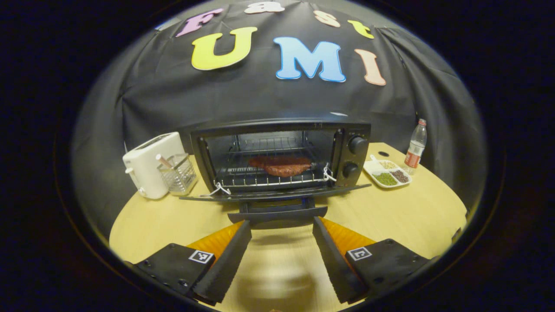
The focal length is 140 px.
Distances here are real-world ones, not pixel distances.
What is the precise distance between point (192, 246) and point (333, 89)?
0.761 m

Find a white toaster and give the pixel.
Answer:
[149,162]

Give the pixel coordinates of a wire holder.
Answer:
(177, 173)

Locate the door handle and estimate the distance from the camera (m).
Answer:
(277,214), 0.147 m

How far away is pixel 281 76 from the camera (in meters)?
0.530

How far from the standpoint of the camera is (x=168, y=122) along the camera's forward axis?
1.692 ft

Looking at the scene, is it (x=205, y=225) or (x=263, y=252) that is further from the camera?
(x=205, y=225)

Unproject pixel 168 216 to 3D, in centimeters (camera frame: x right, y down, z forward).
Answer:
(-29.9, 18.0, 25.8)

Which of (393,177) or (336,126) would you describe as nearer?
(336,126)

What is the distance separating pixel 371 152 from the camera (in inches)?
21.23

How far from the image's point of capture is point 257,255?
185 mm

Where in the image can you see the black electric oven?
(279, 156)

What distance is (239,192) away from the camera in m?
0.294

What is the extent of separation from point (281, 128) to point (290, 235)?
226 mm

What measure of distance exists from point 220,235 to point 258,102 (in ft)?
1.948

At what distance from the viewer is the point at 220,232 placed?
0.106m

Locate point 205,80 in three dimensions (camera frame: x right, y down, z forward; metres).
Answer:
(-0.330, -0.404, 0.475)

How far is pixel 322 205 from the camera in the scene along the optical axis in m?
0.301

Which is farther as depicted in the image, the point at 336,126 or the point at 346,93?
the point at 346,93

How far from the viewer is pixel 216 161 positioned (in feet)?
0.978

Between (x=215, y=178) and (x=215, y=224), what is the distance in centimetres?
12.0

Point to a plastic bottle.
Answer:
(415, 145)
